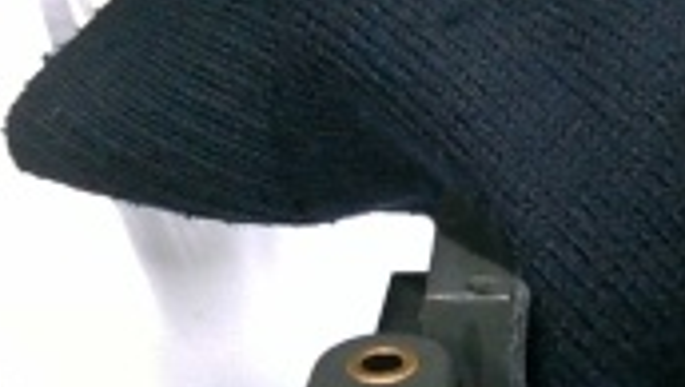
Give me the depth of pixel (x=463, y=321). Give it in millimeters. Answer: 75 mm.
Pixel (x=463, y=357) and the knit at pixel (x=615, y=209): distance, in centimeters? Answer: 1.9 cm.
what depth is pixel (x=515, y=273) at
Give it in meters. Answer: 0.078 m.
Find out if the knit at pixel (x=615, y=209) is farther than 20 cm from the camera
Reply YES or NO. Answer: NO.
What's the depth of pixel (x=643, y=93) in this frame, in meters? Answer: 0.080 m.
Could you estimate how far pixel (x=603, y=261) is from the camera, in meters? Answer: 0.076 m.
